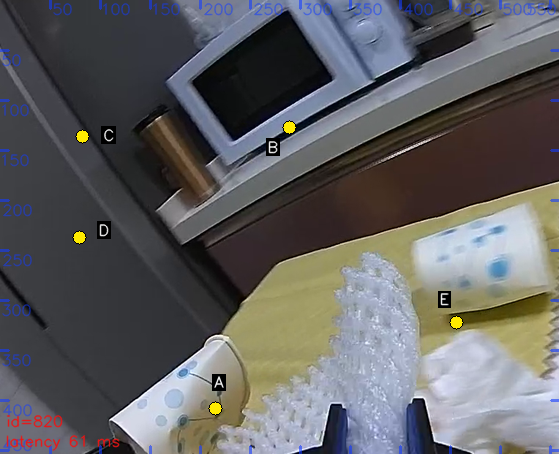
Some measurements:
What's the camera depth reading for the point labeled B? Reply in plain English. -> 89.2 cm, roughly.
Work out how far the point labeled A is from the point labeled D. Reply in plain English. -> I'd say 69.5 cm.
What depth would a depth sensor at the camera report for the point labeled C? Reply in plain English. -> Approximately 78.2 cm.
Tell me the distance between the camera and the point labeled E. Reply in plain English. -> The depth is 26.9 cm.
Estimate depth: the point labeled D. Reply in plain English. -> 82.1 cm, roughly.
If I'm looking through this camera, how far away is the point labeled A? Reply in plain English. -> Close to 23.1 cm.
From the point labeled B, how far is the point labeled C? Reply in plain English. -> Roughly 40.4 cm.
